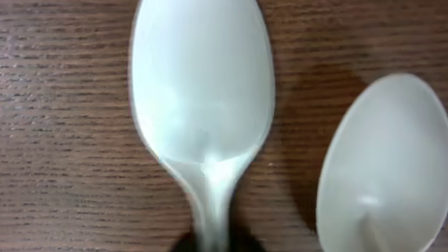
(1) the camera and the larger spoon @ (x=204, y=96) more than 4 cm apart? (yes/no)
Solution: Yes.
(2) What's the camera depth reading for pixel (x=321, y=69) in centimeters?
Solution: 8.6 cm.
(3) How far is it from the larger spoon @ (x=204, y=96) over to pixel (x=24, y=155) in centimeters?
Solution: 5.6 cm.
(4) Any idea how far pixel (x=341, y=105) is from pixel (x=413, y=119) in centimeters?
Solution: 1.9 cm.
